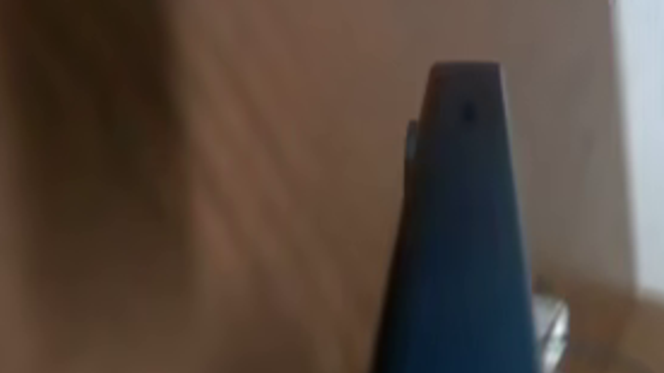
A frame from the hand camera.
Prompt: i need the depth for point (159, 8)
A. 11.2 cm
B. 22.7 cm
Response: B

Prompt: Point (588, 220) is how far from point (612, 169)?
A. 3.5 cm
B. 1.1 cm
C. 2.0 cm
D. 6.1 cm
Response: D

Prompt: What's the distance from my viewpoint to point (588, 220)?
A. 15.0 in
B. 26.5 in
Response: B

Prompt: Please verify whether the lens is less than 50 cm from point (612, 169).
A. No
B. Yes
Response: A

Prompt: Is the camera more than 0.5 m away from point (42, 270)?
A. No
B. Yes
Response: A

